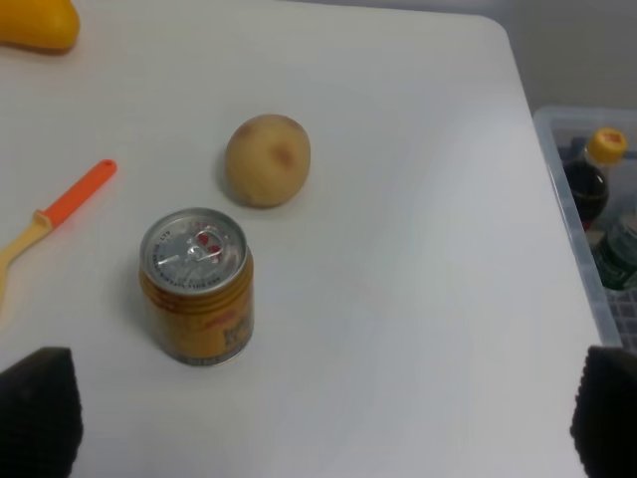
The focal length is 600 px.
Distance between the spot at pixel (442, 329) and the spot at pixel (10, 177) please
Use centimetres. 34.4 cm
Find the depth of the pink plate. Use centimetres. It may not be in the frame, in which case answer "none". none
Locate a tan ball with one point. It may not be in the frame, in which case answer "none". (268, 160)
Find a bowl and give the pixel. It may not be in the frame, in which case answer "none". none
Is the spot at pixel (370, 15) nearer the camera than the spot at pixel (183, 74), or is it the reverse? The spot at pixel (183, 74)
